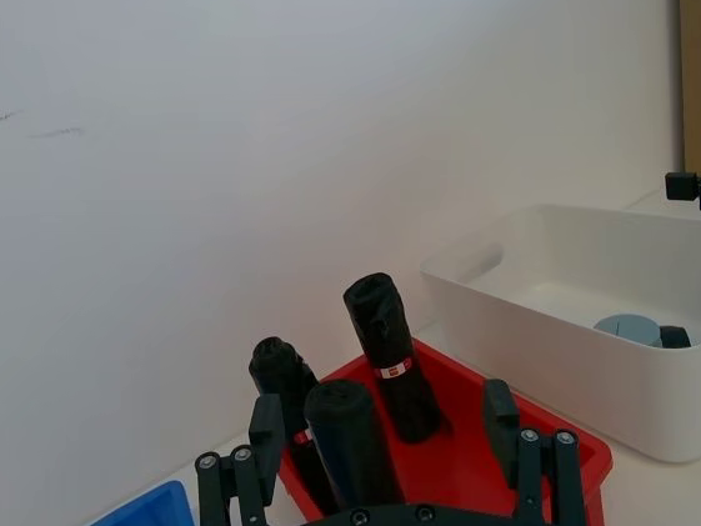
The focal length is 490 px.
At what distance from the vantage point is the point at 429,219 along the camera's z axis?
0.606m

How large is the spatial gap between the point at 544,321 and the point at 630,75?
1.799ft

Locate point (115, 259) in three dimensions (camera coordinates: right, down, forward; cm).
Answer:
(-21.3, -0.4, 45.0)

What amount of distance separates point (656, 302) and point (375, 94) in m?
0.373

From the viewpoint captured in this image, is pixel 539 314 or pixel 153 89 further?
pixel 153 89

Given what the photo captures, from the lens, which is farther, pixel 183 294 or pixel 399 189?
pixel 399 189

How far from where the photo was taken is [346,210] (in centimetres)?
55.1

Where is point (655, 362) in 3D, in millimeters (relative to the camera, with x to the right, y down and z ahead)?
(199, 65, 317)

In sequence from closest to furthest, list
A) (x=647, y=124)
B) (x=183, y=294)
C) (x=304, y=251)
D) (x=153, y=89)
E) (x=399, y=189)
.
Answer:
1. (x=153, y=89)
2. (x=183, y=294)
3. (x=304, y=251)
4. (x=399, y=189)
5. (x=647, y=124)

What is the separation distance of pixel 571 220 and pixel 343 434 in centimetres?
40.7

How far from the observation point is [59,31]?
15.56 inches

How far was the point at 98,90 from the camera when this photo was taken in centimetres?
41.7

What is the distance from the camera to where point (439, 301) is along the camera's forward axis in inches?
20.36

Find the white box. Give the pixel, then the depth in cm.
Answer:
(659, 430), 34.7 cm

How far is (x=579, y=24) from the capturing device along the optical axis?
65.8 cm

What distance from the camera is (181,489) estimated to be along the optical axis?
15.71 inches

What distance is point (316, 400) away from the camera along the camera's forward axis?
28.3 cm

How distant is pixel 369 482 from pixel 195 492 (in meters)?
0.285
